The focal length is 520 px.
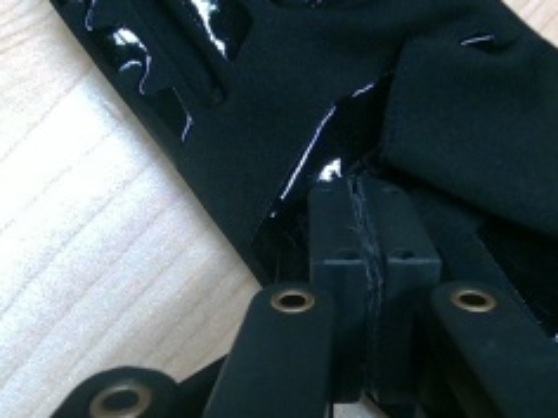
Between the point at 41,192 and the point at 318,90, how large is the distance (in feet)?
0.20

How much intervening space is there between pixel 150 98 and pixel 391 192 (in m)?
0.06

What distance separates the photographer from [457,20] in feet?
0.42

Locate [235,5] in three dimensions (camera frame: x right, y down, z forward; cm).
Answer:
(-1.0, -4.8, 12.5)

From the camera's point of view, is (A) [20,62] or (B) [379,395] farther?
(A) [20,62]

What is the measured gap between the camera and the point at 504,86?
123 mm

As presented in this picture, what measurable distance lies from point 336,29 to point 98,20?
0.183 feet

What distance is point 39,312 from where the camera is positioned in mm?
103

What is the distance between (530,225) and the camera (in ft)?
0.35

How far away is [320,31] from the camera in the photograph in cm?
11.9

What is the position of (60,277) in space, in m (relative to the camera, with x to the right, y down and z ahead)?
(-0.044, 0.014, 0.106)

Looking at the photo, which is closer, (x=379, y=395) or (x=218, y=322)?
(x=379, y=395)

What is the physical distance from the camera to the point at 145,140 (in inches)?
4.62

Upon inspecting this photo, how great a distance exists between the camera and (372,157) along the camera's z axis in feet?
0.37

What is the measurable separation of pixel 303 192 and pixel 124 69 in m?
0.05

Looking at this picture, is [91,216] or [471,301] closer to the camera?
[471,301]

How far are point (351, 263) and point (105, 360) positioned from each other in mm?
54

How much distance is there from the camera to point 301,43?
11.6 centimetres

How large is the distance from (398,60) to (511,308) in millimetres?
69

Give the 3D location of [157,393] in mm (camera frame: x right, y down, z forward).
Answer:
(-14, 22, 62)

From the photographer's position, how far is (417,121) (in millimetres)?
114
